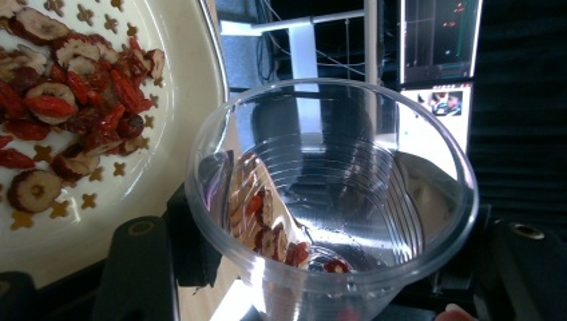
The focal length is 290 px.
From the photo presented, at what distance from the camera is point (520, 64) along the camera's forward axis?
5.058 feet

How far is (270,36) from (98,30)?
2.009 m

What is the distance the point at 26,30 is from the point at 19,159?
41 mm

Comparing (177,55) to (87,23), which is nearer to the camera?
(87,23)

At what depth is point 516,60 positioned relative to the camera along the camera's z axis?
5.048 ft

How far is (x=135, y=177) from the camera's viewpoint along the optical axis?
0.137 m

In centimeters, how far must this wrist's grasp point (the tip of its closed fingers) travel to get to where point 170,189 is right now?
6.8

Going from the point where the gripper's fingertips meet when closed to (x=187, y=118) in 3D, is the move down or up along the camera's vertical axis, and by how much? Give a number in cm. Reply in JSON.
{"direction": "up", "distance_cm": 2.9}

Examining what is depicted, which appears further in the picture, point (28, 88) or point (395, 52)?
point (395, 52)

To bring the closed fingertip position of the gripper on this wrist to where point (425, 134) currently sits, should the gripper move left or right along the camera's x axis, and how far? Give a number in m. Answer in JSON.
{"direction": "right", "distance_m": 0.037}

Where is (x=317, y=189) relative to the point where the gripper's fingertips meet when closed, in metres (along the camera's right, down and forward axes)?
(0.009, 0.008, 0.036)

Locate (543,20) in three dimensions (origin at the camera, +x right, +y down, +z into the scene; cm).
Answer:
(130.2, -69.7, 144.8)

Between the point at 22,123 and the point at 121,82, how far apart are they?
0.114ft

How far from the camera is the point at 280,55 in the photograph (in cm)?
202.2

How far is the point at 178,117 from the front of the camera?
0.157 meters

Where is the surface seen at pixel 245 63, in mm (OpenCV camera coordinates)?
(-217, -556, 1671)

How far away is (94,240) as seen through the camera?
114 mm

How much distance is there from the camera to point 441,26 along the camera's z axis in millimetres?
1494

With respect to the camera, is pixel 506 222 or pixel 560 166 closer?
pixel 506 222

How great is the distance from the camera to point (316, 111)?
0.410ft

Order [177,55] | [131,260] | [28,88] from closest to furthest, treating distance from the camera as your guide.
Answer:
[131,260], [28,88], [177,55]

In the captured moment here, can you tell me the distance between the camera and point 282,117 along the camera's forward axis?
0.122 metres

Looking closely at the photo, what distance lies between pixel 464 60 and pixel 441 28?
8.53 inches

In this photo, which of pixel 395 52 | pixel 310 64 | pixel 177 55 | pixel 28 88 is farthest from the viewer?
pixel 310 64

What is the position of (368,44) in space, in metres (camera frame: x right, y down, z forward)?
(0.382, -0.516, 1.296)

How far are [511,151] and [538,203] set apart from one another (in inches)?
17.03

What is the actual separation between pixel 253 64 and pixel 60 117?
1769 millimetres
